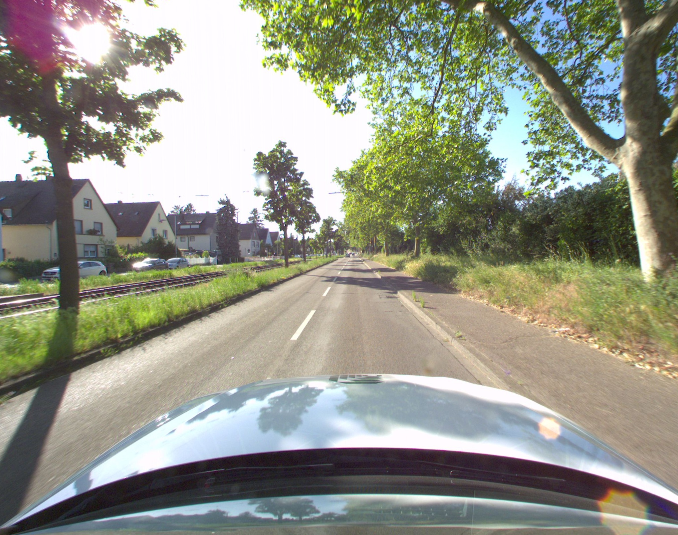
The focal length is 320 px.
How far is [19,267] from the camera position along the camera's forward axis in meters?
24.4

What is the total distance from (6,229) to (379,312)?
43.4 meters

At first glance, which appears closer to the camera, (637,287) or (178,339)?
(637,287)

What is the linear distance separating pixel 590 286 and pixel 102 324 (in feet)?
27.0

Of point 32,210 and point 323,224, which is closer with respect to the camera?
point 32,210

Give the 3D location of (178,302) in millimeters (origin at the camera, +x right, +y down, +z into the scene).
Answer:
(-3993, 859, 8302)

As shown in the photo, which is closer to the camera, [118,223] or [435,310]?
[435,310]

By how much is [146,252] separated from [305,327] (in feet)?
149

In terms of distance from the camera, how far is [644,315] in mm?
4126

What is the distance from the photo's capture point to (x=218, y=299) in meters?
9.92

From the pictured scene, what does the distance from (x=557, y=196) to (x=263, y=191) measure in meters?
18.4

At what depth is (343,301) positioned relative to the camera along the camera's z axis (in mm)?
10222

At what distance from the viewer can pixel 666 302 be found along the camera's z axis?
4122 millimetres

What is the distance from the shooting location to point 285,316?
26.3 ft

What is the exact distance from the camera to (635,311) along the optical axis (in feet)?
14.3

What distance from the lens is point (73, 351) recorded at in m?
4.92

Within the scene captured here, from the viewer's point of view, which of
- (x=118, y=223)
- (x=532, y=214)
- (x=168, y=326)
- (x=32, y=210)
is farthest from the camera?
(x=118, y=223)

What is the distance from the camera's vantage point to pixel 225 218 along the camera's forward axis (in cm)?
6829

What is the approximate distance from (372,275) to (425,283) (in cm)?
747

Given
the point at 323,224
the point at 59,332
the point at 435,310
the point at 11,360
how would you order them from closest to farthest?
the point at 11,360
the point at 59,332
the point at 435,310
the point at 323,224

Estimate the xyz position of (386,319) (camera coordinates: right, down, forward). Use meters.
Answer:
(1.10, 1.16, 7.40)

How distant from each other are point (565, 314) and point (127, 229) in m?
55.3

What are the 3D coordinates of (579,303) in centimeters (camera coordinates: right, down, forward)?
(393, 57, 514)
